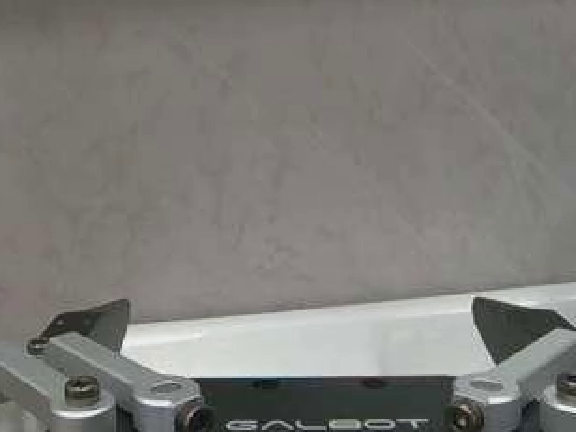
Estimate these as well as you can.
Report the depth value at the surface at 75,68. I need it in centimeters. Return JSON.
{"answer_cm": 51.6}

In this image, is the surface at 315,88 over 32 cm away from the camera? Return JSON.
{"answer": true}

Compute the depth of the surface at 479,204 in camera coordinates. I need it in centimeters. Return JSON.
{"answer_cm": 57.2}

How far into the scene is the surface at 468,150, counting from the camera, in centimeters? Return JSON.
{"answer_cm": 55.5}

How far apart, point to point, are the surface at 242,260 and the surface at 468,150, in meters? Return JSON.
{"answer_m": 0.192}

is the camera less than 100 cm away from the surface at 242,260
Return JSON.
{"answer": true}

